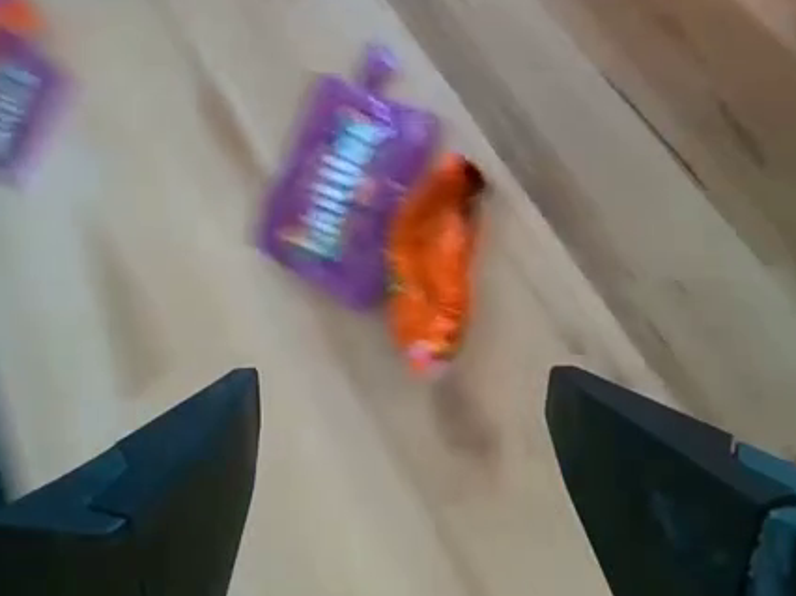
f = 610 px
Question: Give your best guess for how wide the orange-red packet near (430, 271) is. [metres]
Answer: Roughly 0.031 metres.

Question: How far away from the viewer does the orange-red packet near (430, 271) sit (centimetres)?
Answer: Maybe 22.1 centimetres.

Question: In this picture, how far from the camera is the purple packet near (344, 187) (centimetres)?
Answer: It's about 25.2 centimetres away.

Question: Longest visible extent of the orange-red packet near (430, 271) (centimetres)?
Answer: I'd guess 8.3 centimetres.

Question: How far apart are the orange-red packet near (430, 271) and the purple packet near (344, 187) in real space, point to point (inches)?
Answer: My estimate is 2.2 inches.

